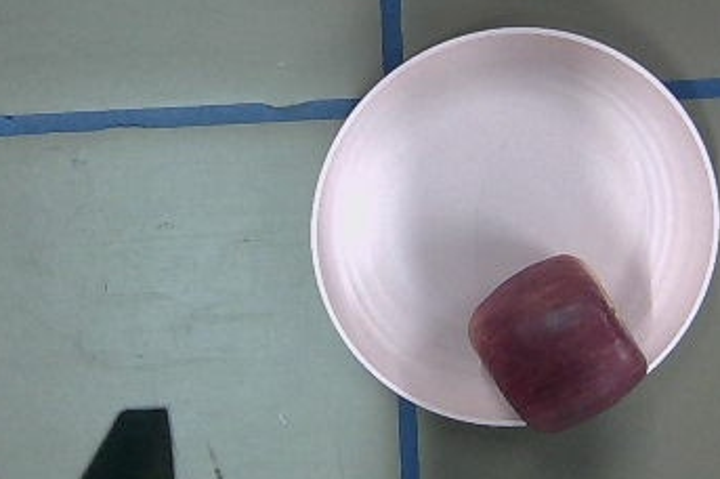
Would the apple at (553, 341) be close enough for the gripper if its fingertips can move just 0.5 m? True or false?
Answer:
true
To place the plate at (515, 148) at the apple at (553, 341), would a person move it down or up in the picture?
Answer:
down
Which way should the gripper move sideways to get away from the plate at (515, 148), left or right?
Answer:
left
